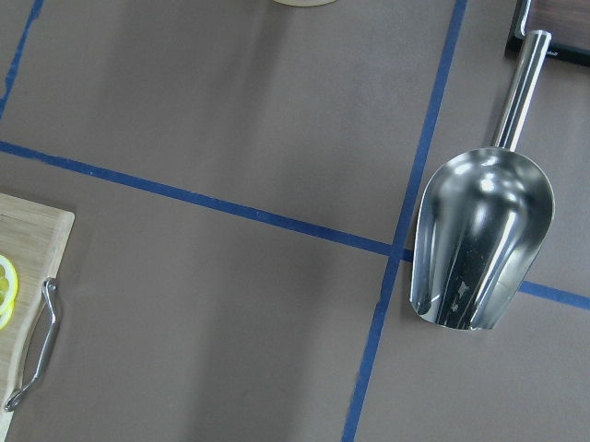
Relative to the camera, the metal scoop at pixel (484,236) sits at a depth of 333 millimetres.
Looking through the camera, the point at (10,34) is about 418 millimetres away.
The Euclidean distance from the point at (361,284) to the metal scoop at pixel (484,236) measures 105 millimetres.
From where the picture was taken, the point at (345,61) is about 388 millimetres away.
